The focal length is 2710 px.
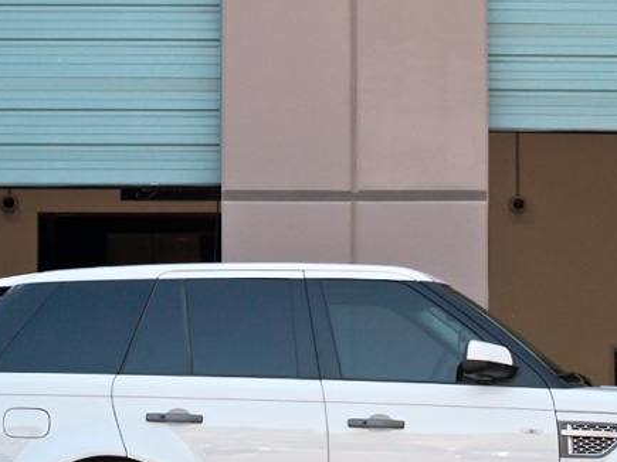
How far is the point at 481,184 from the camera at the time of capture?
732 inches

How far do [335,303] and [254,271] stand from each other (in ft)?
1.58

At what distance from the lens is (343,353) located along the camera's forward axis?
43.5 feet

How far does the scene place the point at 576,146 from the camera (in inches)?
1323

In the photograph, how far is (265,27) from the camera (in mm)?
18838

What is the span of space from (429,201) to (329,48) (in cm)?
127

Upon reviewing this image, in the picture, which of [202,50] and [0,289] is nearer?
[0,289]

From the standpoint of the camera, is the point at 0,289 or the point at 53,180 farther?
the point at 53,180

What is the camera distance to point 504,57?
19380mm

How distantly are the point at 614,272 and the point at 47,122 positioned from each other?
15.8 m

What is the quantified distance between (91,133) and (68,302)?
5819 mm

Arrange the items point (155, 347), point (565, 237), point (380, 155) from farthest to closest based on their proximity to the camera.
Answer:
point (565, 237)
point (380, 155)
point (155, 347)

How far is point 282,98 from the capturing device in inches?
738

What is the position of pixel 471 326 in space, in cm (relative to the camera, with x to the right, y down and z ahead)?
(81, 47, 1337)

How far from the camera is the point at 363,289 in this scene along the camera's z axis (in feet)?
44.7

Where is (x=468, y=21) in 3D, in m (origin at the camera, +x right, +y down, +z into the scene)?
(1.11, -1.45, 18.81)

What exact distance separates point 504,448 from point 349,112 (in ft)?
20.5

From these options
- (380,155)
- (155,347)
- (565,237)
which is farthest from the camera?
(565,237)

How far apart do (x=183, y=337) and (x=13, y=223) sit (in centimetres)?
2099

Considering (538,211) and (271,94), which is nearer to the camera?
(271,94)

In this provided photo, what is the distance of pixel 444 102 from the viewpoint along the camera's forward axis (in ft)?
61.3

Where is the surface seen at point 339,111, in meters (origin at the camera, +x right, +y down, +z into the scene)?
(0.22, -0.83, 18.70)

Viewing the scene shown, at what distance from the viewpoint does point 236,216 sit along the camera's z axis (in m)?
18.6
